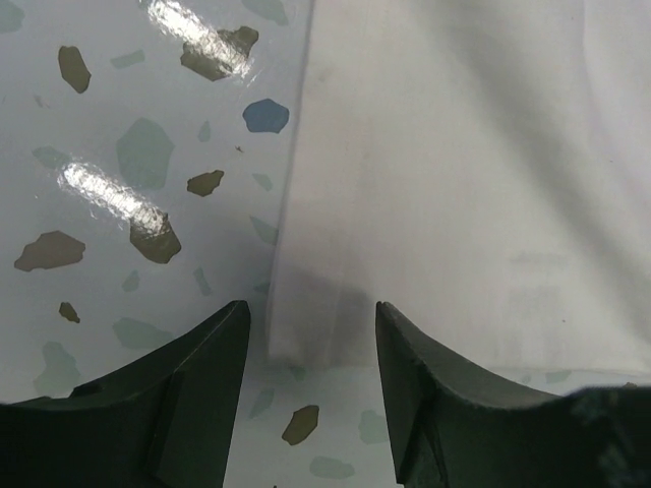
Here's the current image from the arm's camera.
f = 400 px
Operator: How far off is point <397, 452> from whoever took this picture?
Robot: 0.103 m
Operator: How far off is point <126, 317> from whoever took this picture?
Robot: 0.143 m
Operator: How far off is point <160, 187> from whoever took this picture?
Robot: 0.137 m
